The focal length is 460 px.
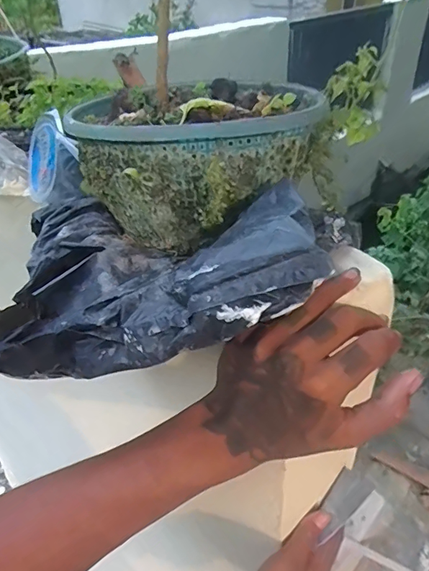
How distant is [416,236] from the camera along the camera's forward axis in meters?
1.484

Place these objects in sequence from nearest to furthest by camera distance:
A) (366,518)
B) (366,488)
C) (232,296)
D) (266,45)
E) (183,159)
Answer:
(232,296) → (183,159) → (366,488) → (366,518) → (266,45)

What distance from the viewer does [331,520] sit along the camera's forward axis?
0.428m

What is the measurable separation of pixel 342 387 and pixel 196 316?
9.3cm

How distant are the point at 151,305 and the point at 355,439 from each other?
0.148 m

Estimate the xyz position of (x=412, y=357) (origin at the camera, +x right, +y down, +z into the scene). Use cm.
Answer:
(56.9, 20.8, 131.0)

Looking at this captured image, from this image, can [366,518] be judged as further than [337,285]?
Yes

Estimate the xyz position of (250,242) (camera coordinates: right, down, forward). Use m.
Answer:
(0.018, -0.022, 0.231)

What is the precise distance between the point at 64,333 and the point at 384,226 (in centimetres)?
141.0

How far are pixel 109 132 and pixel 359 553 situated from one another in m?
1.118

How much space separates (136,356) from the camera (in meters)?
0.256

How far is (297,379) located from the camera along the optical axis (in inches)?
9.92

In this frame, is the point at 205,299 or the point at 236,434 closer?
the point at 205,299

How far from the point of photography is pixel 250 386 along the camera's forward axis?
0.895 feet

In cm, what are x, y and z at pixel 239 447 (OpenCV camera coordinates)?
(1.6, 10.3, 28.9)

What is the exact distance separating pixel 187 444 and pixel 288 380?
8.9 cm

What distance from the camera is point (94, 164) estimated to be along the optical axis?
0.308 m

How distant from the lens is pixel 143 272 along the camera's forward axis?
1.025 ft

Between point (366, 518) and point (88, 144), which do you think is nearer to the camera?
point (88, 144)

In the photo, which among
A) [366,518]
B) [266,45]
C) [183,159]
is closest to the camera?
[183,159]

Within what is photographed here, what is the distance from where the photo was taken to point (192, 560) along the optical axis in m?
1.163

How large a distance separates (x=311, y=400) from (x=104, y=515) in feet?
0.524

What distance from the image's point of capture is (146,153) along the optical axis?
0.926ft
